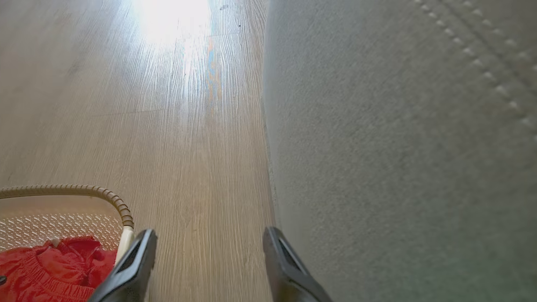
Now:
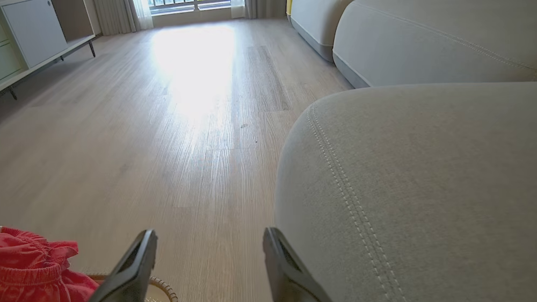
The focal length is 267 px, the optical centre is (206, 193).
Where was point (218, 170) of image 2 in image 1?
[191, 63]
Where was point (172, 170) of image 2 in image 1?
[134, 66]
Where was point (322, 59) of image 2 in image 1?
out of view
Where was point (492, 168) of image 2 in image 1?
out of view
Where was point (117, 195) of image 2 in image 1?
[66, 102]
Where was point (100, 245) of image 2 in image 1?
[48, 163]
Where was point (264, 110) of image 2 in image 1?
out of view
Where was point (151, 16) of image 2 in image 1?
out of view
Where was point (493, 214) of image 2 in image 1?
out of view
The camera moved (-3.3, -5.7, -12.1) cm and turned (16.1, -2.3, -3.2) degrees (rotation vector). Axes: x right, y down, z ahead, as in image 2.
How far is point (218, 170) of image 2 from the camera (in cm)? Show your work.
Same point in image 1: (191, 63)
Lens distortion: small
Corrected for the turn = (191, 63) rotated by (-16.1, 2.3, 3.2) degrees = (207, 146)
Shift in y = 146 - 170 = -24 px
Pixels from centre = 146 - 193 = -47 px
Depth = (focal length · move down - pixels from centre · move ahead) / shift = (267 · (-5.7) - (-47) · (-12.1)) / (-24) = (-1521.9 - 568.7) / (-24) = -2090.6 / (-24) = 87.1 cm
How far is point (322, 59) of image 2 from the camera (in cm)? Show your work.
Same point in image 1: out of view, so can't triangulate
Depth ≈ 154.2 cm
